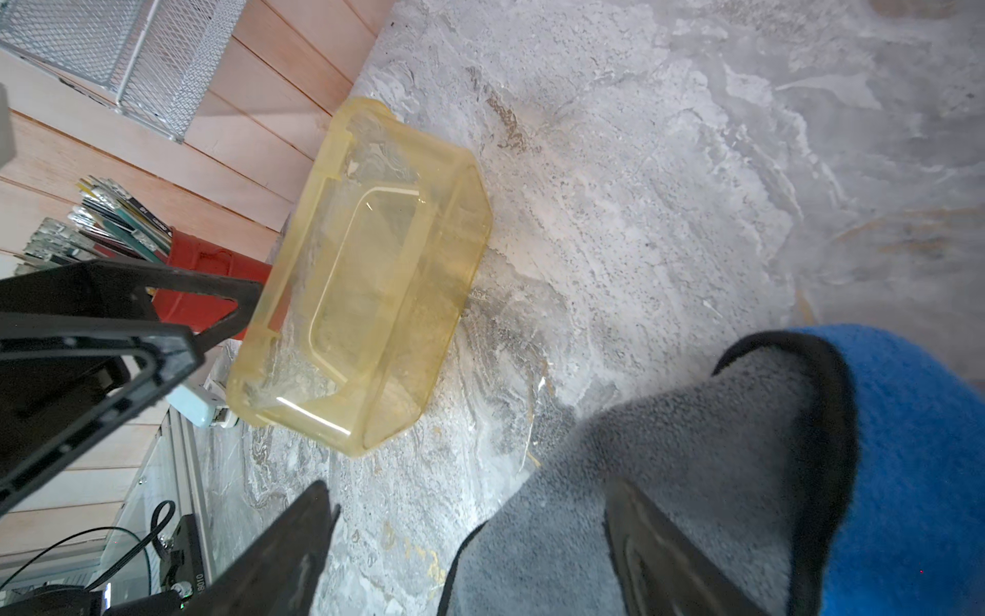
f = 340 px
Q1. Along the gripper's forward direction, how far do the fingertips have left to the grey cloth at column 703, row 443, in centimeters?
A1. 2.1 cm

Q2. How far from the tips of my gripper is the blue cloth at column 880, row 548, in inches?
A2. 4.3 in

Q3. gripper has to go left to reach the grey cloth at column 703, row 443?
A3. no

